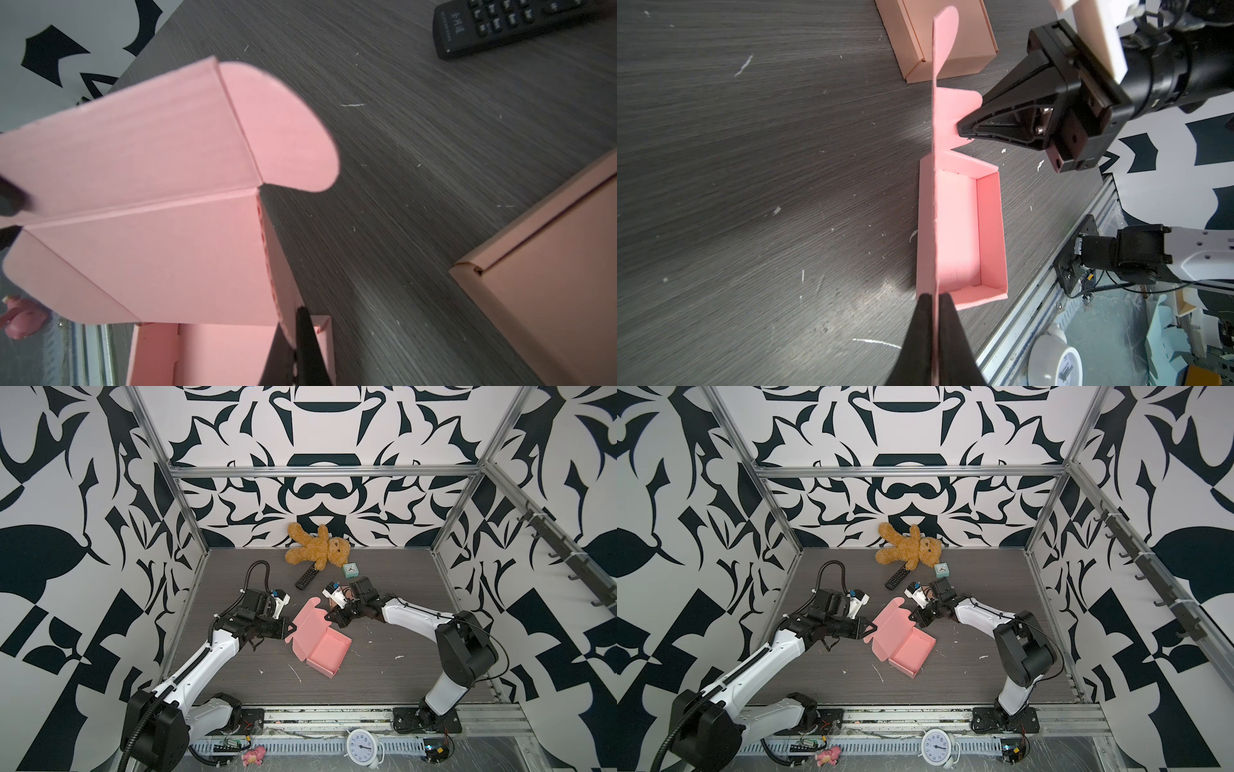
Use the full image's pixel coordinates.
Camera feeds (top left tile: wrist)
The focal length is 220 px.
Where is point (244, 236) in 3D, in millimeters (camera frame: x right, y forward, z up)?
(-22, 94, -17)

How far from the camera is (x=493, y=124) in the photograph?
160mm

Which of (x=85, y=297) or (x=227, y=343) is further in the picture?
(x=227, y=343)

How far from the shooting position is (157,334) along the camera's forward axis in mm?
190

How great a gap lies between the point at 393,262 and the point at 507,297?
66 millimetres

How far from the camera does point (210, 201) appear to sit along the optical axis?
8.3 cm

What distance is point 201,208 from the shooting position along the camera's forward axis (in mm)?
86

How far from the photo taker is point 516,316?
0.332ft

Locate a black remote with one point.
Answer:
(500, 23)

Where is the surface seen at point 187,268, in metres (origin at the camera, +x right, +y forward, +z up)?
(-0.057, 0.115, -0.037)

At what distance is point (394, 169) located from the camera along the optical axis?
180mm

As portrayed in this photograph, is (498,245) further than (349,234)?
No

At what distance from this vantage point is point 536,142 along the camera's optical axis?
148 millimetres

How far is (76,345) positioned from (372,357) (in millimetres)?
371

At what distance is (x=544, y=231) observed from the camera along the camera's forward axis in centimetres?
10.5

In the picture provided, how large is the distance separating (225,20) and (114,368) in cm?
46.4

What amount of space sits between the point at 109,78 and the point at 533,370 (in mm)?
770

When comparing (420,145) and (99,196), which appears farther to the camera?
(420,145)
